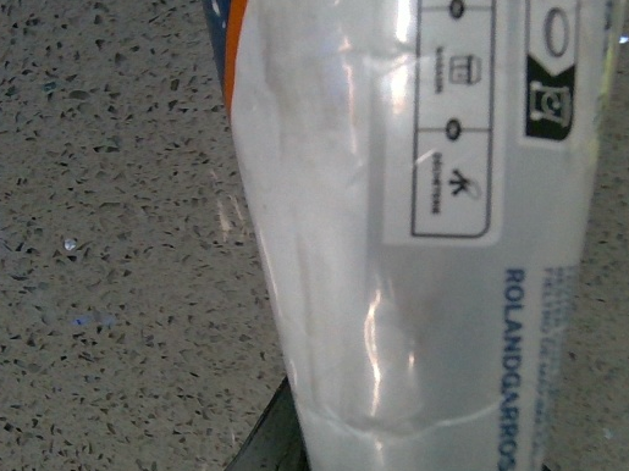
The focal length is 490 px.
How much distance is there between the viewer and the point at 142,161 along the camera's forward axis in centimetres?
13.4

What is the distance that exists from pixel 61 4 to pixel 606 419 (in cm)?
22.5

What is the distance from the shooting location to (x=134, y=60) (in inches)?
5.20

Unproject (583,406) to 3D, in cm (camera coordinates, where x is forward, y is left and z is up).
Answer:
(17.8, -9.9, -6.3)

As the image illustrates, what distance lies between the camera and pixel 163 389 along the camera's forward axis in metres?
0.138

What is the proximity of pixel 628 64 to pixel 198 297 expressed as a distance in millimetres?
173

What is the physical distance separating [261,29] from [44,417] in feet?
0.404

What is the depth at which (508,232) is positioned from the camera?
0.055 metres

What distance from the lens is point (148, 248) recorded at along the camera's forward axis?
13.5 cm

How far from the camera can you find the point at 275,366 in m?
0.145

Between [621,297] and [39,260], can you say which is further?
[621,297]

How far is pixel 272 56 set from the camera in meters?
0.061

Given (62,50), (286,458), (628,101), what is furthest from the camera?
(628,101)

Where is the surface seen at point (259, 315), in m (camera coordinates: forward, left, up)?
(0.144, 0.016, -0.024)

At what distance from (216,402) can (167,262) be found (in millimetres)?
43

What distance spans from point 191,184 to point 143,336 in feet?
0.147

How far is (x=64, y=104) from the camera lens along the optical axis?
12.9 centimetres

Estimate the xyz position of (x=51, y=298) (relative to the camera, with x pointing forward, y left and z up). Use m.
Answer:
(0.130, 0.071, -0.017)

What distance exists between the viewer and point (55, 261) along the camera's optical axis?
0.427 ft

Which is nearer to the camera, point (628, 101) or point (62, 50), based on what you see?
point (62, 50)

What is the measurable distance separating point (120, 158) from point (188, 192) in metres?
0.020

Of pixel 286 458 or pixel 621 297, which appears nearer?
pixel 286 458

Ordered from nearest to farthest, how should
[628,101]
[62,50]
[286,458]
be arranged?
[286,458] < [62,50] < [628,101]
